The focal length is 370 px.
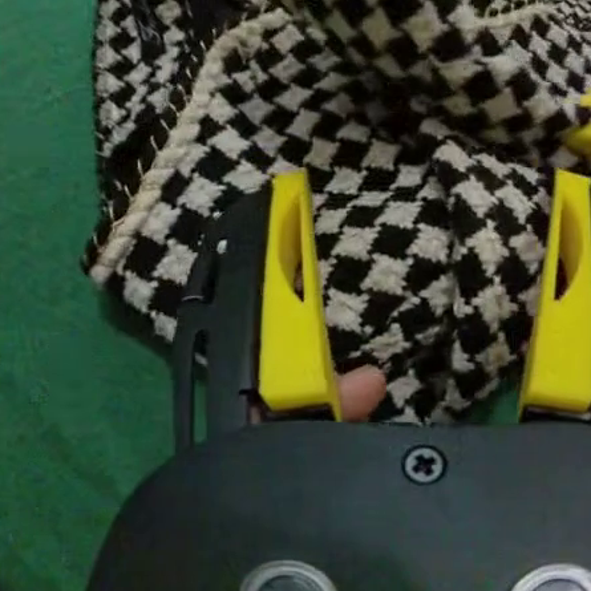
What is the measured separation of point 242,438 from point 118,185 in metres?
0.19

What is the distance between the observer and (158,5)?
8.42 inches

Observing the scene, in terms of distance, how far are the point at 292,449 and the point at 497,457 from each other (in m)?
0.03

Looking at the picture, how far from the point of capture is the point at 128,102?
221 millimetres

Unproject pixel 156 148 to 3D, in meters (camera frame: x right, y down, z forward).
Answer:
(-0.084, -0.076, 0.202)

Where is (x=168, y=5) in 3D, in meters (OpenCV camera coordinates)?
(-0.110, -0.189, 0.215)

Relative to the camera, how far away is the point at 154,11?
0.22 m

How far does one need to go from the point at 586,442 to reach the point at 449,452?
0.02 metres

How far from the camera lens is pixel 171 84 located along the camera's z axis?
8.17 inches

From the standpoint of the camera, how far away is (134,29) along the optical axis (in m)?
0.22

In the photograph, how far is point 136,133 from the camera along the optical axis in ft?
0.66

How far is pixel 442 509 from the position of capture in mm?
50

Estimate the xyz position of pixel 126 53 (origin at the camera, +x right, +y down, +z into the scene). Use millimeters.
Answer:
(-132, -151, 223)

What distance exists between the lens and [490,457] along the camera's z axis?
5.2 centimetres

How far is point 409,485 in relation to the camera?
0.05 meters
